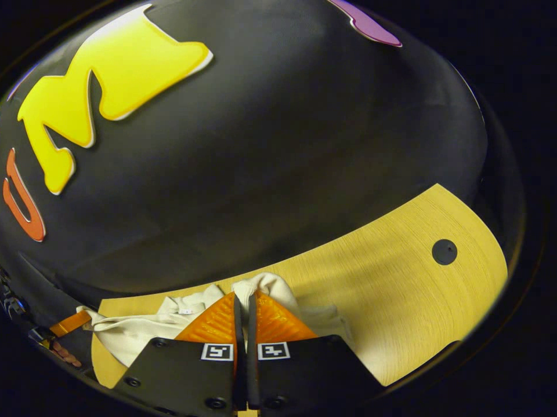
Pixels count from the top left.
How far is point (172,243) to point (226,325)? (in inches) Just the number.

9.3

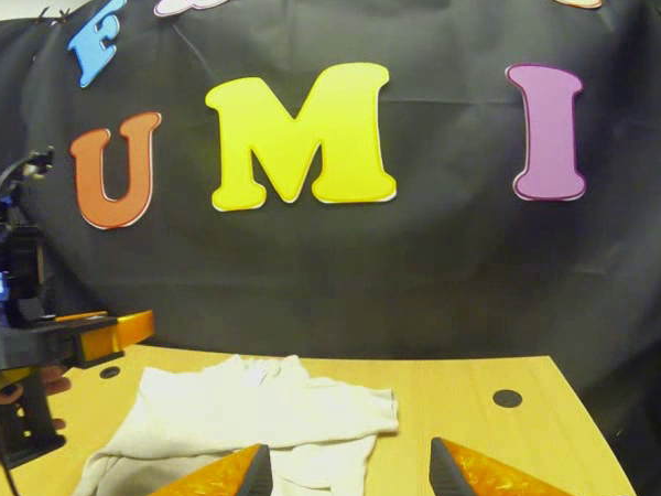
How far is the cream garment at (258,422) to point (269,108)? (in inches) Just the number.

25.2

